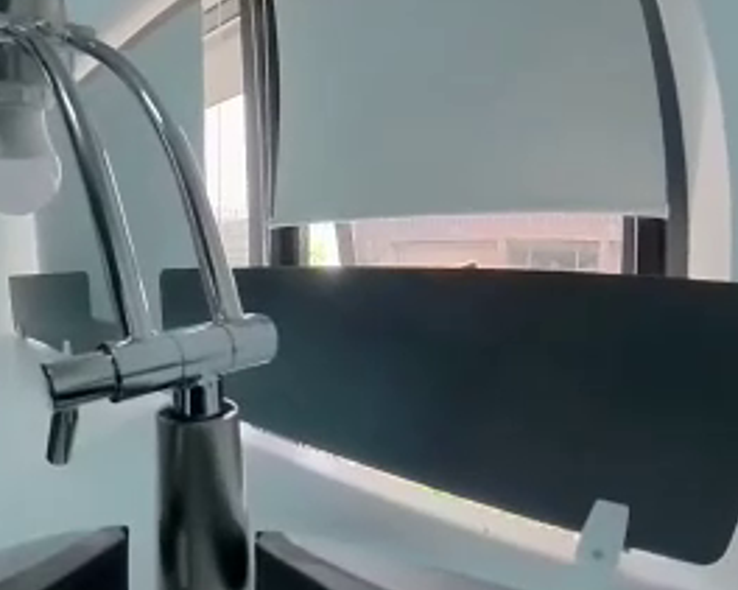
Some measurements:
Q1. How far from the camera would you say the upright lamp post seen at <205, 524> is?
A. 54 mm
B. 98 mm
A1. B. 98 mm

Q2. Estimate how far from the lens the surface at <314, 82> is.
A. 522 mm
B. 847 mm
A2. B. 847 mm

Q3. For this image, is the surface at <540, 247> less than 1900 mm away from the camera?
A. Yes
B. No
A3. A. Yes

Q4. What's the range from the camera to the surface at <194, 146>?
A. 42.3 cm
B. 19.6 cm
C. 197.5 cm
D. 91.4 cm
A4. D. 91.4 cm

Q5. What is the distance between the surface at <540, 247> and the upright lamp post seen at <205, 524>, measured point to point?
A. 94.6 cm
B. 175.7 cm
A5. A. 94.6 cm

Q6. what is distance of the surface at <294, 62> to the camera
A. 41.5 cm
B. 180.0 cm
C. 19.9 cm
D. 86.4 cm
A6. D. 86.4 cm

